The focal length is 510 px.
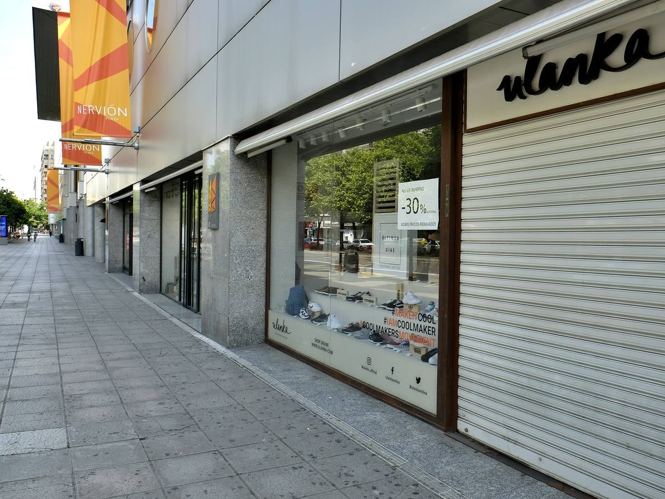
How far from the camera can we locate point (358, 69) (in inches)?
196

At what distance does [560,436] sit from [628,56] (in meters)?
2.47

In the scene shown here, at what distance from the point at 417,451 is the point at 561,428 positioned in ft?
3.69

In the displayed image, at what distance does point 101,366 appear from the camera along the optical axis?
659 cm

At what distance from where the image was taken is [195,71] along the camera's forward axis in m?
9.79

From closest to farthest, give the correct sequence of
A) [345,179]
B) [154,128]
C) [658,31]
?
[658,31], [345,179], [154,128]

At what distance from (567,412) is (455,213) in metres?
1.75

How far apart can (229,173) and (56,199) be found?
1914 inches

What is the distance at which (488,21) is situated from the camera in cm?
376

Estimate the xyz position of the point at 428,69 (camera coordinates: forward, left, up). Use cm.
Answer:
(398, -74, 140)

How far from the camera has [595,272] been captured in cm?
334

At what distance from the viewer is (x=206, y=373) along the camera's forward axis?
20.7ft

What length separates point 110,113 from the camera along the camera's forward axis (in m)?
13.1

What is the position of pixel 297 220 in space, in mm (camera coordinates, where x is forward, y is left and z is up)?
(7599, 521, 422)

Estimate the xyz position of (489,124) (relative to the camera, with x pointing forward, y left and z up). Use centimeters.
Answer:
(408, -124, 99)

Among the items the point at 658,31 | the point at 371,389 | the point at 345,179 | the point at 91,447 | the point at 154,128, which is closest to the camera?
the point at 658,31

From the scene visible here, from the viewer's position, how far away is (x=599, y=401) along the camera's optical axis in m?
3.27

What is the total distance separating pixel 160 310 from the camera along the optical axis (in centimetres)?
1169

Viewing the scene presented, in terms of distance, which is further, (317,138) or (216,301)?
(216,301)

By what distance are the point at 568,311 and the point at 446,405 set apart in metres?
1.43

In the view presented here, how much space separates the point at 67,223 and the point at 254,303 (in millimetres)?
63215

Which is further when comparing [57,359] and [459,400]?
[57,359]

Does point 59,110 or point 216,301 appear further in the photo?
point 59,110
